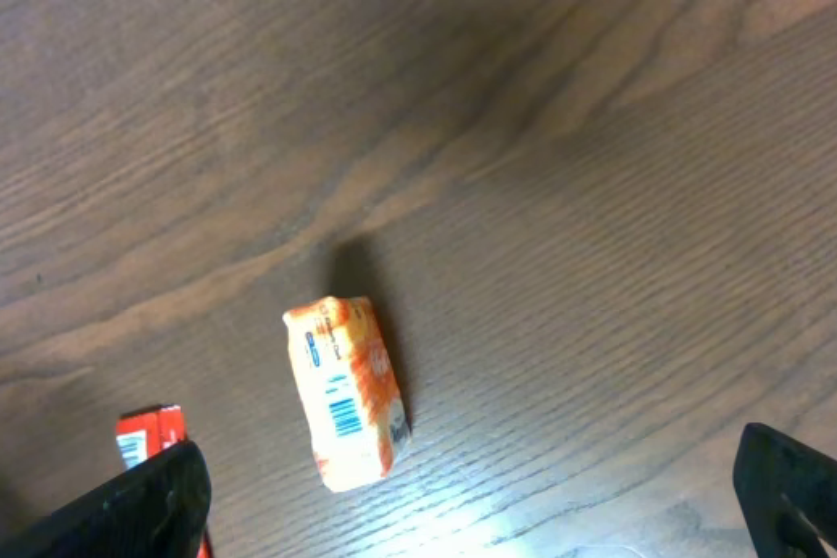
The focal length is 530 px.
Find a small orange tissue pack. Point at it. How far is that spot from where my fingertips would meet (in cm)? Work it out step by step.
Where the fingertips would meet: pixel (458, 480), depth ≈ 9.5 cm
Small orange tissue pack: pixel (347, 387), depth ≈ 20.5 cm
Ahead = object depth - fingertip depth = 20.5 - 9.5 = 11.0 cm
Right of the fingertips ≈ -4.4 cm
Down from the fingertips ≈ 0.4 cm
Distance = √(ahead² + right² + down²) = √(11.0² + (-4.4)² + 0.4²) = 11.9 cm
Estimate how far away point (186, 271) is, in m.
0.267
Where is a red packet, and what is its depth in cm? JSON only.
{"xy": [150, 429], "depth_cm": 26.6}
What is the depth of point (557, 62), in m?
0.254
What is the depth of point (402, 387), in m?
0.256
